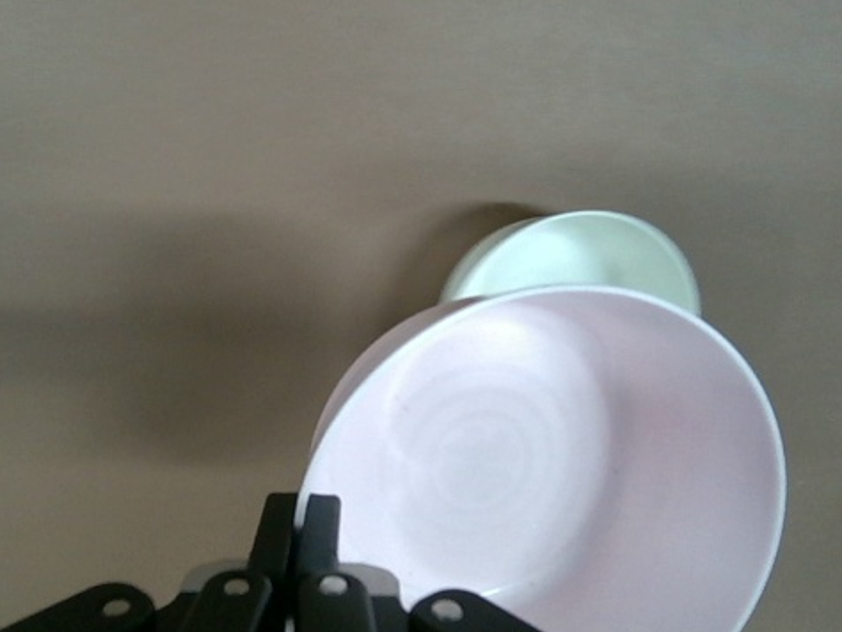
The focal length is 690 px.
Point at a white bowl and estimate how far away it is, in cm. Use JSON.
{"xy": [574, 249], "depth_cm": 30.7}
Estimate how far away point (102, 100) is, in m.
0.280
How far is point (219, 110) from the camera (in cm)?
28.8
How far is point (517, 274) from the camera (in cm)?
30.6
